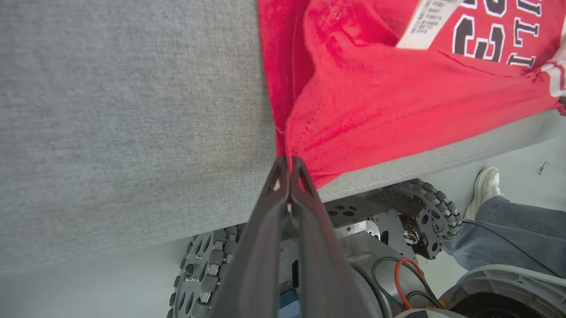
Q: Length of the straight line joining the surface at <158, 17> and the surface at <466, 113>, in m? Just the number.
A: 0.236
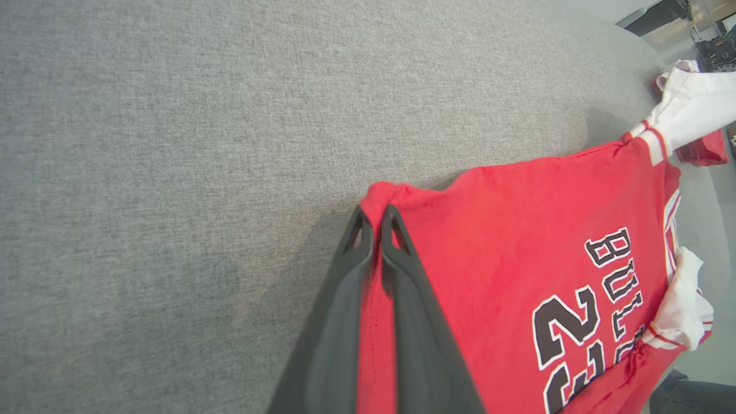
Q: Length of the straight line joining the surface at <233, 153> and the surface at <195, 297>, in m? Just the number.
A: 0.065
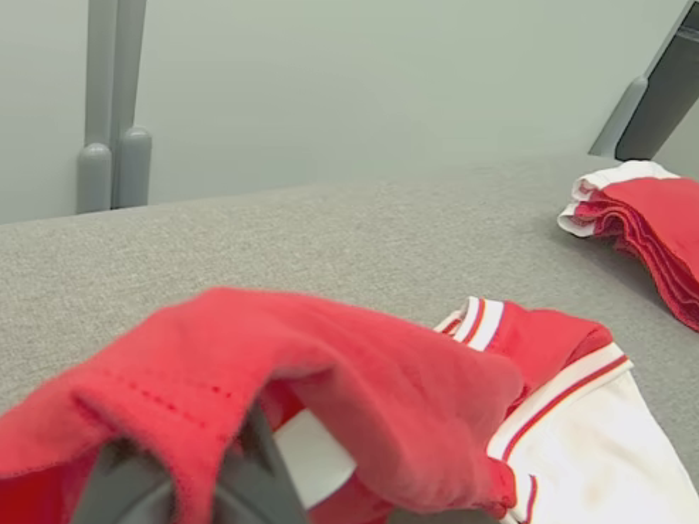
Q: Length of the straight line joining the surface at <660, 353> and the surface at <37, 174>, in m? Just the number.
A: 0.583
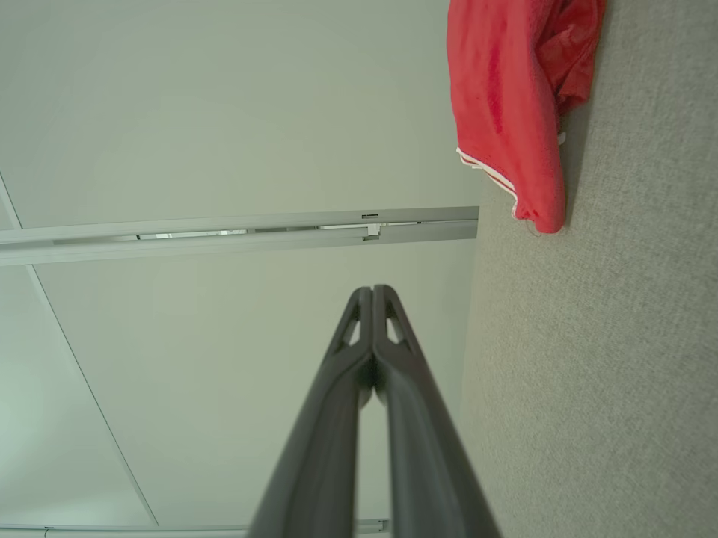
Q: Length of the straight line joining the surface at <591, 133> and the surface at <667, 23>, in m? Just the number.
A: 0.052
